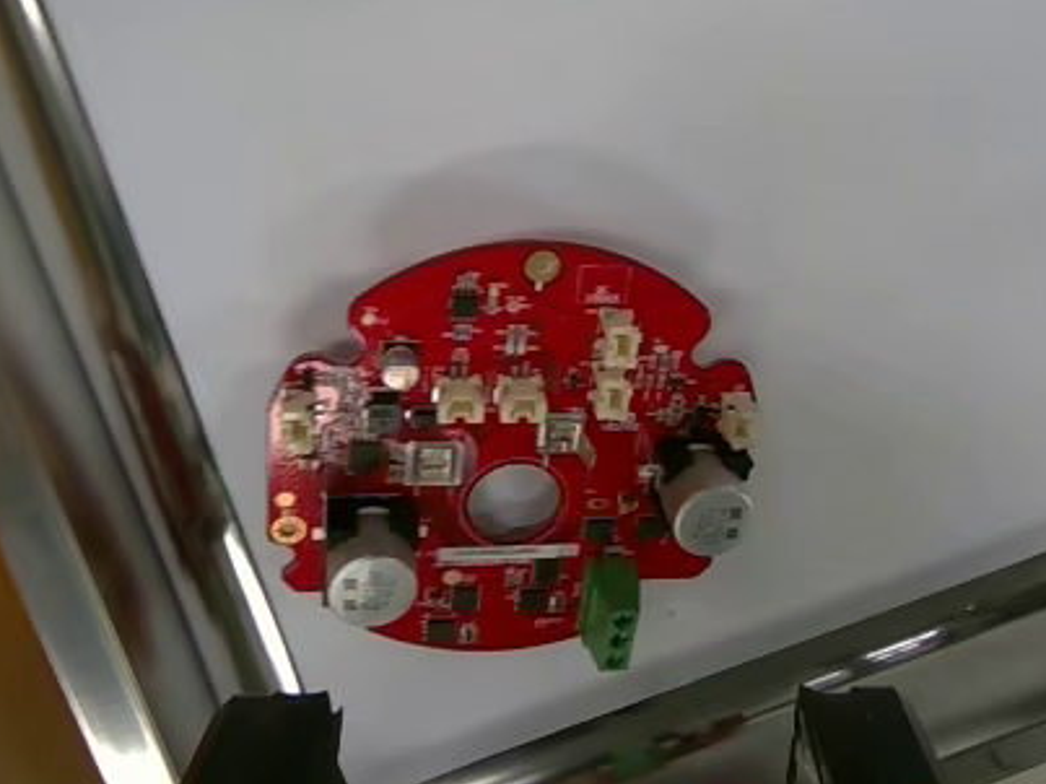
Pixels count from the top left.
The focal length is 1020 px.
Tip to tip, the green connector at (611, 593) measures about 2 cm.
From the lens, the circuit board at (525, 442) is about 19 cm away.
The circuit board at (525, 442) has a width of 9 cm.
